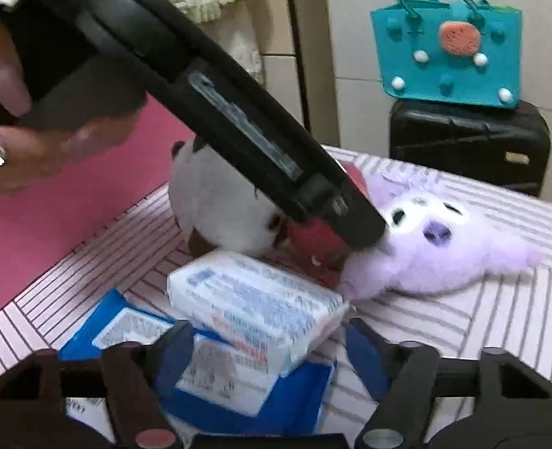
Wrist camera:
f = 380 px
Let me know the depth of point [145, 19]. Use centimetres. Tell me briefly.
The camera is separated from point [145, 19] by 8.2 centimetres.
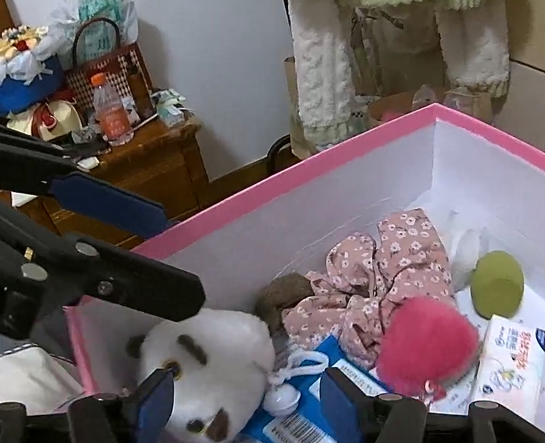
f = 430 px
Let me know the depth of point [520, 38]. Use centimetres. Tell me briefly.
The camera is separated from point [520, 38] by 91.6 centimetres.
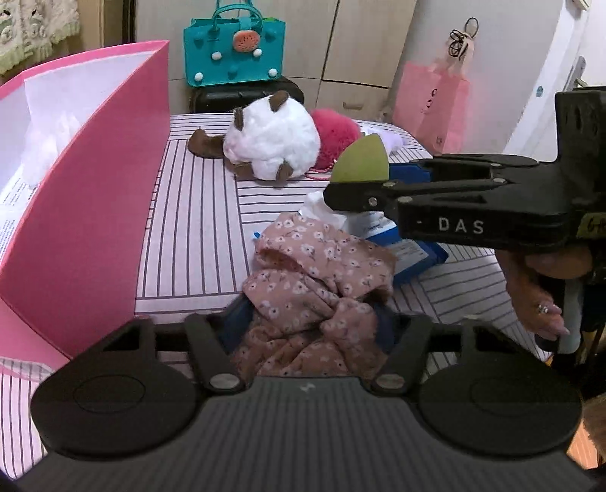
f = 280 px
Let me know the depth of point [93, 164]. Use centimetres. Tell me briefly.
The camera is separated from point [93, 164] by 9.4 centimetres.
